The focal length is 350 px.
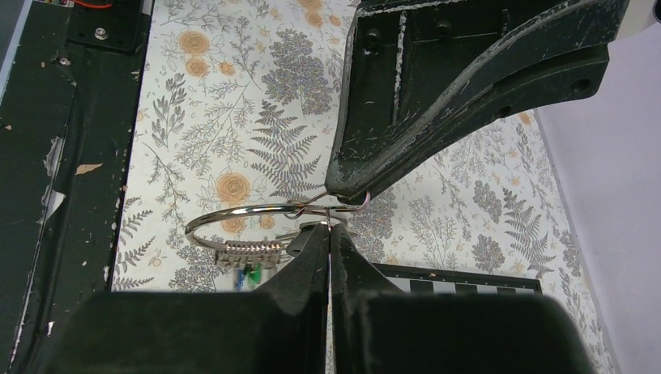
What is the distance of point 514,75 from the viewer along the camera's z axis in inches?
5.65

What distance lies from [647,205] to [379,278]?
674 millimetres

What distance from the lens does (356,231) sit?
0.458m

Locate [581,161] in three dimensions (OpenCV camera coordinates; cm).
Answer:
(47.2, -4.8, 65.1)

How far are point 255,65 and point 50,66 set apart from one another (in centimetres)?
23.7

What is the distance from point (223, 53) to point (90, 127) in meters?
0.194

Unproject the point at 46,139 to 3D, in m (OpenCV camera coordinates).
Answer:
(-0.297, -0.049, 0.364)

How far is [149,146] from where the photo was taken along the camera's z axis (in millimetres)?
404

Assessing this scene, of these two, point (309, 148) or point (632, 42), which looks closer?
point (309, 148)

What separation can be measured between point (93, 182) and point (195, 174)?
10.2cm

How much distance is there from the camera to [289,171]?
45.8cm

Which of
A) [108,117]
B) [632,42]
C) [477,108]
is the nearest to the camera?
[477,108]

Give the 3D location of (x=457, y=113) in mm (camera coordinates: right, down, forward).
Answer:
(50, -29, 138)

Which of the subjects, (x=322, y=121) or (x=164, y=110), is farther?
(x=322, y=121)

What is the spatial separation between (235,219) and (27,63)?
284 millimetres

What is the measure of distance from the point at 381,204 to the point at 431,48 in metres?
0.354

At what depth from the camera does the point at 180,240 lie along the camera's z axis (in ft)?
1.246

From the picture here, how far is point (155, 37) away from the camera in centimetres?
45.6

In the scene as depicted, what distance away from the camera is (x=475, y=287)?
1.558 ft

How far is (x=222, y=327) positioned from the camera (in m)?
0.032

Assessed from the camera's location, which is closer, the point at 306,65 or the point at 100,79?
the point at 100,79

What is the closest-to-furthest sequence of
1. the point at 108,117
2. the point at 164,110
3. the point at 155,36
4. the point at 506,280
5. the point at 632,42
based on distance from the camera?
the point at 108,117, the point at 164,110, the point at 155,36, the point at 506,280, the point at 632,42

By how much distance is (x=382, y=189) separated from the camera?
14.5 centimetres
